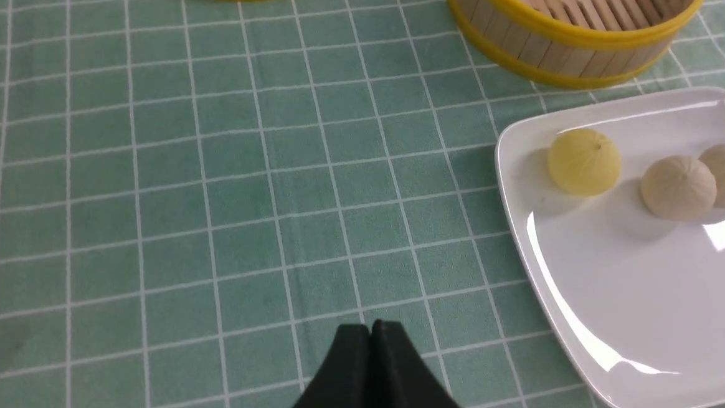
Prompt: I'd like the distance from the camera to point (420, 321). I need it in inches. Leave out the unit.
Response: 15.5

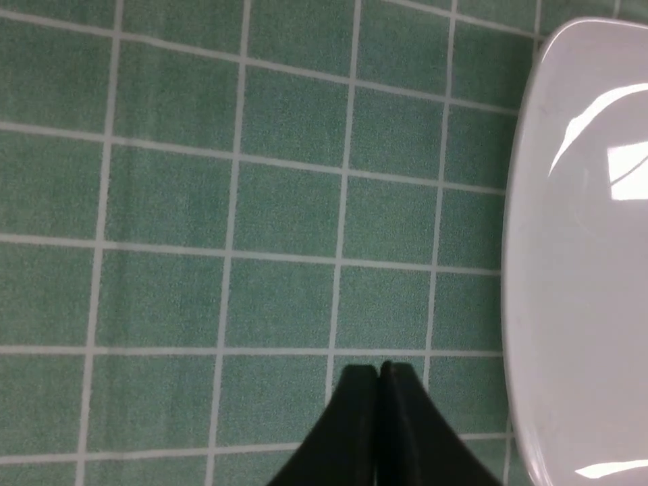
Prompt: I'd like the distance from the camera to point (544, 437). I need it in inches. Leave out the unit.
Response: 11.3

